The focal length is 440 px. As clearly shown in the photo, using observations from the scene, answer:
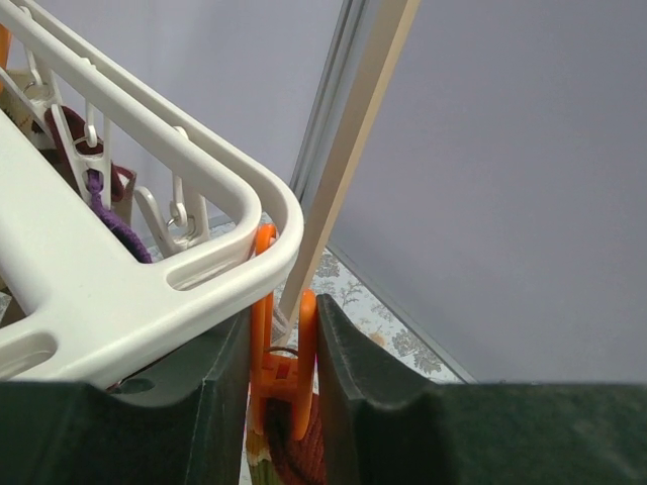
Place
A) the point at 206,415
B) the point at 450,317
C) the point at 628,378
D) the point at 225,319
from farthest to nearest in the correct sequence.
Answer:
1. the point at 450,317
2. the point at 628,378
3. the point at 225,319
4. the point at 206,415

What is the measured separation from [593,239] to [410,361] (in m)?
0.313

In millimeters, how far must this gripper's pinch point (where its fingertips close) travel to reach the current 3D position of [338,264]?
682

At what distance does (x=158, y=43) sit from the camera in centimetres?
55.9

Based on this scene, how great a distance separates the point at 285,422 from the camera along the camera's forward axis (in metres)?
0.140

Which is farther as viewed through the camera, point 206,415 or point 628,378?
point 628,378

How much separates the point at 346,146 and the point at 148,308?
11.34 inches

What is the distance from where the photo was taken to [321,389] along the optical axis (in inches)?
4.27

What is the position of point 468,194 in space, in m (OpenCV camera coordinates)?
(0.226, -0.075, 0.702)

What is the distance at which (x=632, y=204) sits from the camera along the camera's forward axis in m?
0.556

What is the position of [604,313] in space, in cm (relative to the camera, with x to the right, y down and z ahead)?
(37.7, 9.6, 60.8)

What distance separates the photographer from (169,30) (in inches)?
22.15

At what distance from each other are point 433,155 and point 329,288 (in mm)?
285

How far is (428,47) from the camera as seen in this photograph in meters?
0.686

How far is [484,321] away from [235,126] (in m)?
0.536

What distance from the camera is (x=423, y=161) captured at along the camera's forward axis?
742 millimetres

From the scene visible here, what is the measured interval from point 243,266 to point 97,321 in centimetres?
3.9

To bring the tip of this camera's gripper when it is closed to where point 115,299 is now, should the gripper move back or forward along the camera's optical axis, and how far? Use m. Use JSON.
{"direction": "back", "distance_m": 0.047}

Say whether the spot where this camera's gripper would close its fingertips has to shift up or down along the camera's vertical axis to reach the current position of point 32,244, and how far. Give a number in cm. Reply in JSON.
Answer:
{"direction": "up", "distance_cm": 2.0}

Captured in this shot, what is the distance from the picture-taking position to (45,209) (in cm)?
12.1

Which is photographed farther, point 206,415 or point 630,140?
point 630,140

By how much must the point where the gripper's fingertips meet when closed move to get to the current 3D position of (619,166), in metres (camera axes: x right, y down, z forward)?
(0.374, -0.114, 0.407)

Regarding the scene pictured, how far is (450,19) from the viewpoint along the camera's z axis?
0.653 m

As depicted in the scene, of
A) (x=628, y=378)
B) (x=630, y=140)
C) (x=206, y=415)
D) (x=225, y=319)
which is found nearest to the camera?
(x=206, y=415)

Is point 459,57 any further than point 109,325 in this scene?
Yes

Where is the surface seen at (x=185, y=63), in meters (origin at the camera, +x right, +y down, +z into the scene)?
(-0.197, -0.255, 0.604)

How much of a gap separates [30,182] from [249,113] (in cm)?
65.8
